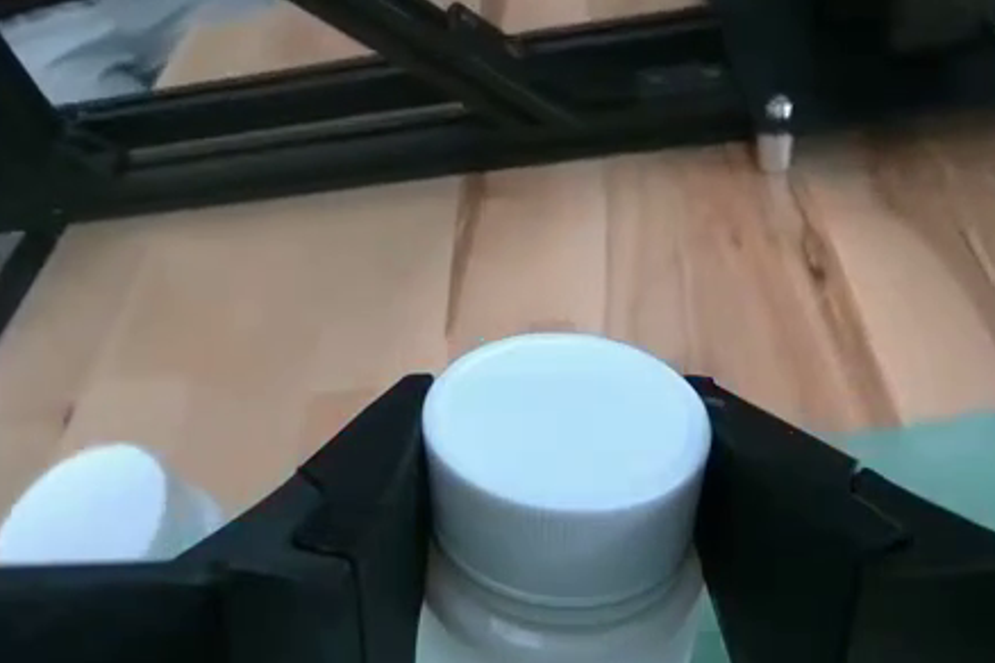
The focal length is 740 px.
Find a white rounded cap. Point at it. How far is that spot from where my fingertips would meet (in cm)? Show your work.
Where the fingertips would meet: at (570, 404), depth: about 10.9 cm
White rounded cap: at (566, 427), depth: about 8.7 cm
Forward = object depth - fingertip depth = 8.7 - 10.9 = -2.2 cm
Right of the fingertips: about -0.3 cm
Down from the fingertips: about -0.1 cm
Distance = sqrt(forward^2 + right^2 + down^2) = sqrt((-2.2)^2 + (-0.3)^2 + (-0.1)^2) = 2.2 cm
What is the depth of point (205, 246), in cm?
30.6
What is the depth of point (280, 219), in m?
0.309
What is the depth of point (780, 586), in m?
0.073
